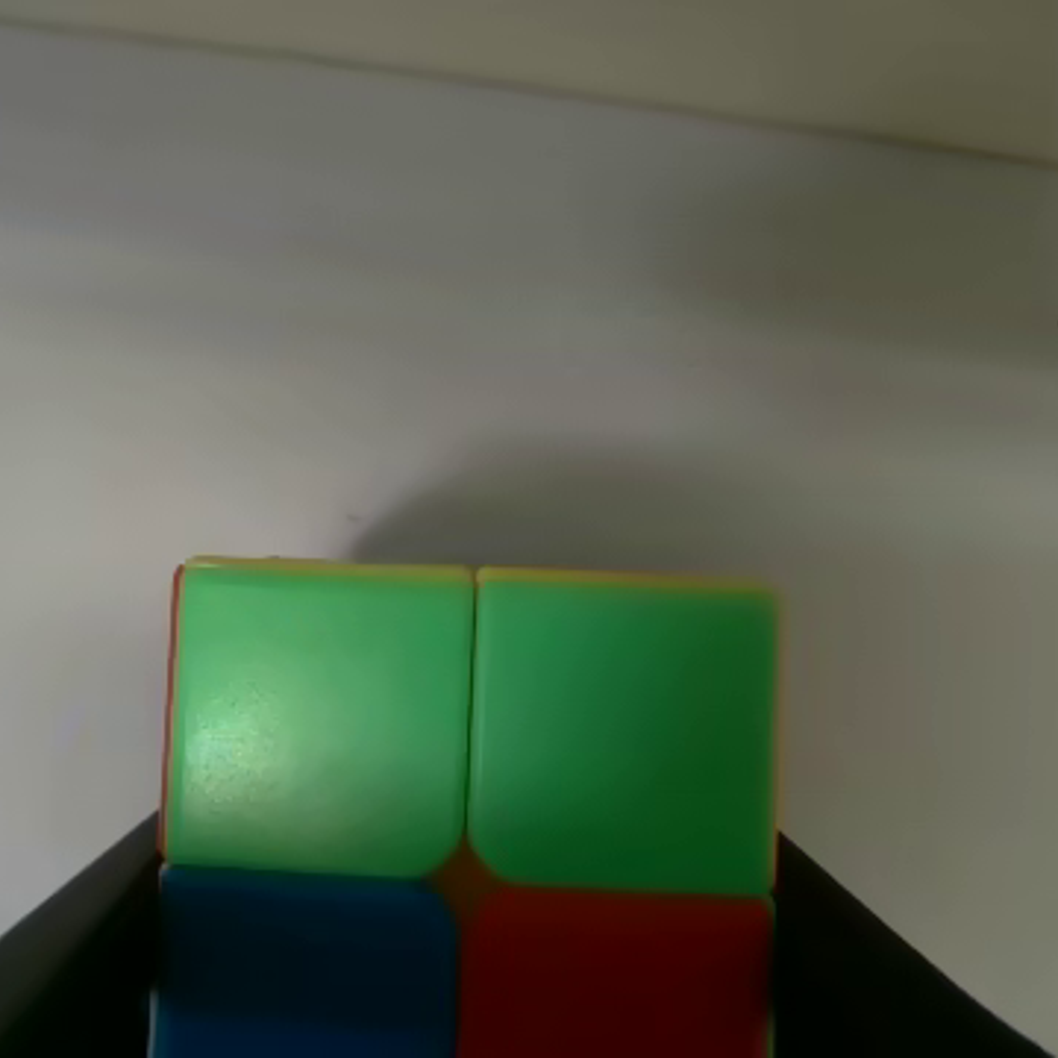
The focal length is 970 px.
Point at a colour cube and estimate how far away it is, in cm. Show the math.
Location: (471, 812)
Edge pixels: (164, 806), (775, 826)
Size in pixels = sqrt((775 - 164)^2 + (826 - 806)^2) = 611 px
Actual size ≈ 5.4 cm
Depth = focal length * actual size / size in pixels = 970 * 5.4 / 611 = 8.6 cm
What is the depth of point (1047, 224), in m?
0.191
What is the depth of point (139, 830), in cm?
9.1
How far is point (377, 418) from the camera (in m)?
0.163
